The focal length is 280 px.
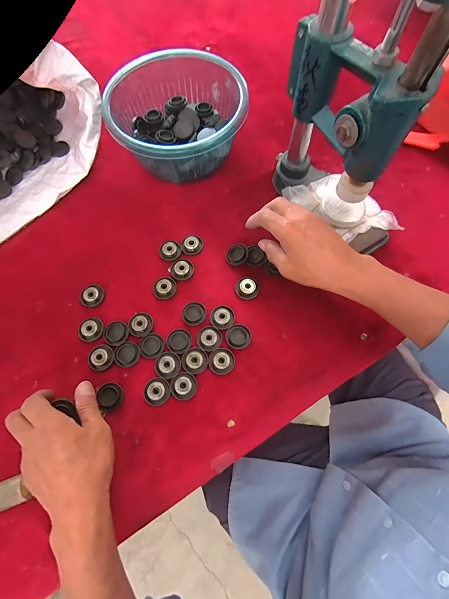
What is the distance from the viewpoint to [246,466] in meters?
0.462

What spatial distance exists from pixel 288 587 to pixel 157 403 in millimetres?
315

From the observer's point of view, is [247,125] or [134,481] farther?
[247,125]

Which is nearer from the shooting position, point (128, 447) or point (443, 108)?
point (128, 447)

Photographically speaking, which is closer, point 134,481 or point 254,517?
point 134,481

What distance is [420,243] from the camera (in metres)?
0.404

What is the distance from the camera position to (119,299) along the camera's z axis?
1.299 feet

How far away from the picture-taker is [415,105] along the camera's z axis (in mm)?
234

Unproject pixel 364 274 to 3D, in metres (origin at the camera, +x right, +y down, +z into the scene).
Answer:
(0.148, -0.027, 0.296)

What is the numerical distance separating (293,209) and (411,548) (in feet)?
1.185

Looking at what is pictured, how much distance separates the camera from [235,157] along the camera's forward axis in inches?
18.76

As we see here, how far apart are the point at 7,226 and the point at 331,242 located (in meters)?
0.471

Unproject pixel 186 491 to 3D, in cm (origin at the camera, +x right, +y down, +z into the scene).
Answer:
(-4.3, 22.1, 32.2)

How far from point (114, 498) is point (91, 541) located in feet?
0.273

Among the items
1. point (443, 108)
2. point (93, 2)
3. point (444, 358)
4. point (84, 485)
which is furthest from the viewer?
point (93, 2)

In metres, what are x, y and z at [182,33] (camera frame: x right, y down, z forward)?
(-0.089, -0.561, 0.588)

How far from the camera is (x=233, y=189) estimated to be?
17.89 inches

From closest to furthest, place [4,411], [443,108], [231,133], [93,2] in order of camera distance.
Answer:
[4,411] < [231,133] < [443,108] < [93,2]

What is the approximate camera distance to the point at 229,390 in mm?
353

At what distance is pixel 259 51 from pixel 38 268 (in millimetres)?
608

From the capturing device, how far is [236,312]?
1.262 feet

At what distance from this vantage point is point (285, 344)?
0.375 m

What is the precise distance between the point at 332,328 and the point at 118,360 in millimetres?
289
